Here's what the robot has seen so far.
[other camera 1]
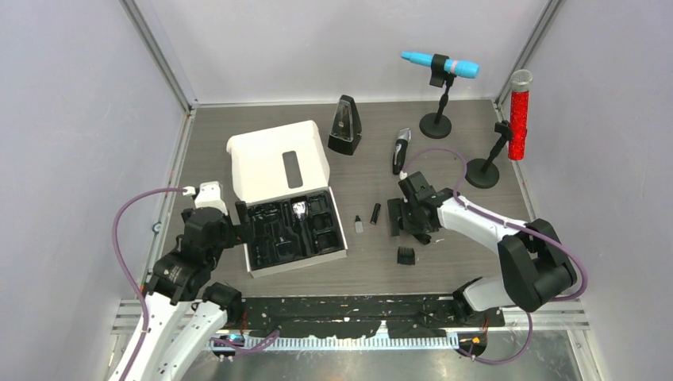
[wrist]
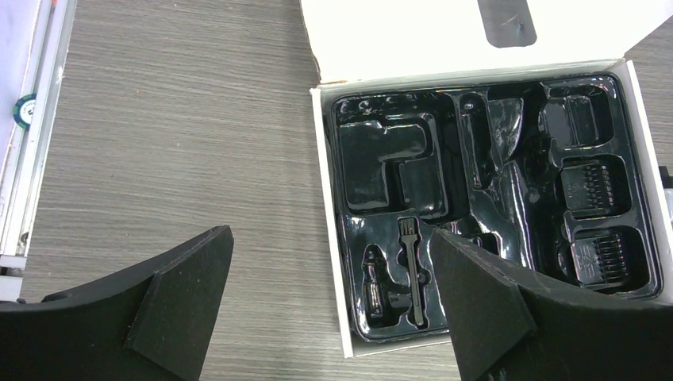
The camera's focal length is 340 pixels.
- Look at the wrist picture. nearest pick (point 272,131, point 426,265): point 426,265
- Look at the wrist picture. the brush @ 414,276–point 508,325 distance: 18.3 cm
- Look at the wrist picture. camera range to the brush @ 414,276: 26.3 cm
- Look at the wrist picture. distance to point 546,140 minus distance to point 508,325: 20.3 cm
